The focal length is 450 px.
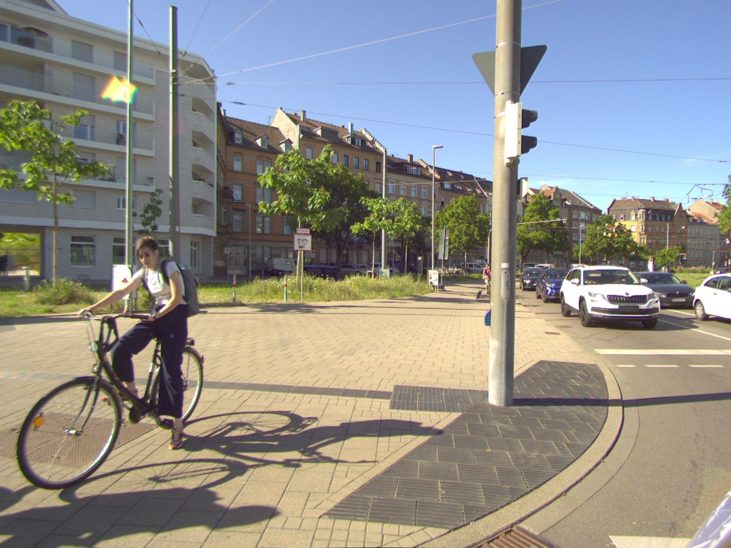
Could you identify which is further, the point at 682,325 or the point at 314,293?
the point at 314,293

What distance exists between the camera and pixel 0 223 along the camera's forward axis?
31976 mm

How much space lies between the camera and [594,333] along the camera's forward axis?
10.8 m

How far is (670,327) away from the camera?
37.3 feet

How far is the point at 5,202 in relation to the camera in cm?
3142

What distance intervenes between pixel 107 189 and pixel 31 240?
47929mm

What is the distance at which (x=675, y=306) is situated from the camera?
55.5ft

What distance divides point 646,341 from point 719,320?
5.39m

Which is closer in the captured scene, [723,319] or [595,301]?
[595,301]

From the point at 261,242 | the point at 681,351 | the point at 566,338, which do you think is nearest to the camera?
the point at 681,351

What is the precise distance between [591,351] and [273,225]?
55.1m

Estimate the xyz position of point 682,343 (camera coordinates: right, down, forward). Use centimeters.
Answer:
(648, 137, 910)

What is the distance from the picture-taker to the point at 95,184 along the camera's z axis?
3409 cm

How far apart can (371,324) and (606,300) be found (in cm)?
621

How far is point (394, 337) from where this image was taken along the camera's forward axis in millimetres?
8982

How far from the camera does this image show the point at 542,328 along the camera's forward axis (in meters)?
11.0

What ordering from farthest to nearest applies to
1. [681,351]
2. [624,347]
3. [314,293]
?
1. [314,293]
2. [624,347]
3. [681,351]

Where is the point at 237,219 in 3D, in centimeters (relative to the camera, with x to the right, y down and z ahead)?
(-1611, -657, 5749)

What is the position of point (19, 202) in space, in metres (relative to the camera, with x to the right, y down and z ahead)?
(-23.79, -4.71, 31.89)

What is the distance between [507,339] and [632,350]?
2.28 meters

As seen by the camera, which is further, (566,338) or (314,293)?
(314,293)

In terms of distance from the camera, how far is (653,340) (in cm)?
948

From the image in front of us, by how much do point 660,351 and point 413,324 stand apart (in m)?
5.03
